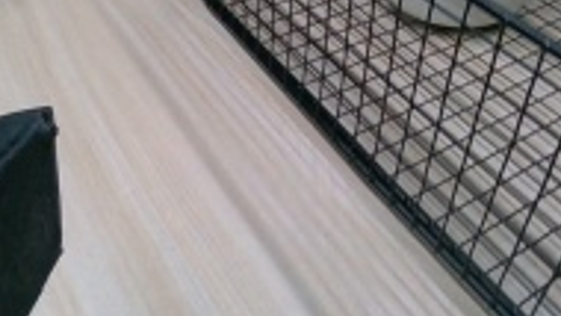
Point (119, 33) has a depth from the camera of 339 mm.
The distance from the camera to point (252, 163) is 275 mm.
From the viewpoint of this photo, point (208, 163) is 275 mm away.
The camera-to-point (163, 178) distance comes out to 269 mm.
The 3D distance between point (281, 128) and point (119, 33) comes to 114 mm.
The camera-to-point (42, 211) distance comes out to 91 mm.
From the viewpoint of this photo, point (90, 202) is 261 mm away.
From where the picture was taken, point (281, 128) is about 289 mm away.
